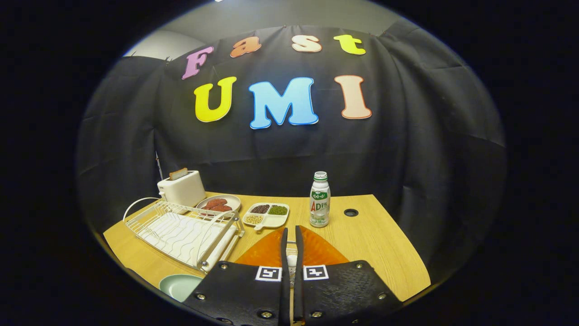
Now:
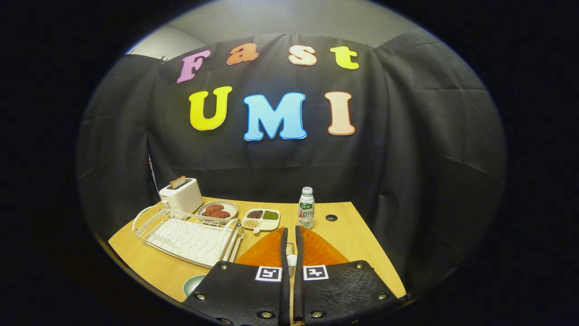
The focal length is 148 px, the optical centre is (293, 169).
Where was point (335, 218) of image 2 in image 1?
[356, 213]
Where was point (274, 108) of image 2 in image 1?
[281, 94]
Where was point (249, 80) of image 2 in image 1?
[254, 69]
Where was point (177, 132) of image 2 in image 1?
[183, 126]
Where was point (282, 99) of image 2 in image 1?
[289, 84]
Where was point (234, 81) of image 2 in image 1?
[239, 72]
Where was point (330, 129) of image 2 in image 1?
[344, 113]
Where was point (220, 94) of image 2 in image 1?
[224, 85]
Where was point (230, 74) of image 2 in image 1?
[234, 65]
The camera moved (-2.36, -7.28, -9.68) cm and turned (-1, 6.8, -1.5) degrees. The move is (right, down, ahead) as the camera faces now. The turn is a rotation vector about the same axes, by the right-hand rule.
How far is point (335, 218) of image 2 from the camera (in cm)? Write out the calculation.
Match in image 1: (356, 213)
Lens distortion: too large to triangulate
Estimated depth: about 61.7 cm
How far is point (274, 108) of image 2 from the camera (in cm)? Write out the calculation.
Match in image 1: (281, 94)
Lens distortion: too large to triangulate
Estimated depth: about 74.5 cm
